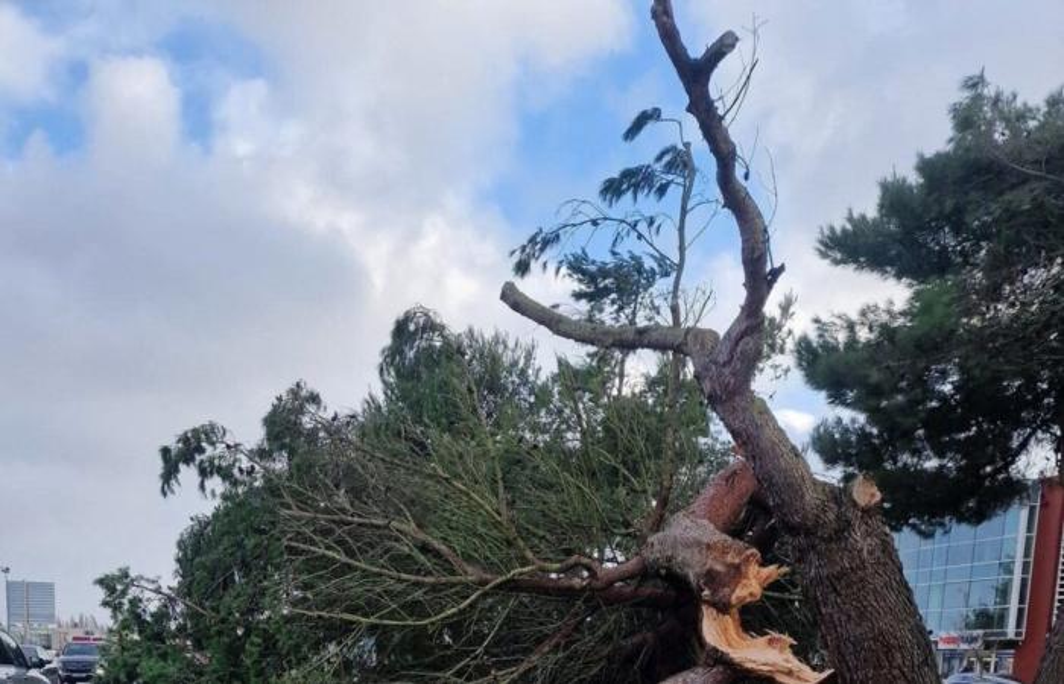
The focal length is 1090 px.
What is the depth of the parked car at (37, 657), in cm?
971.9
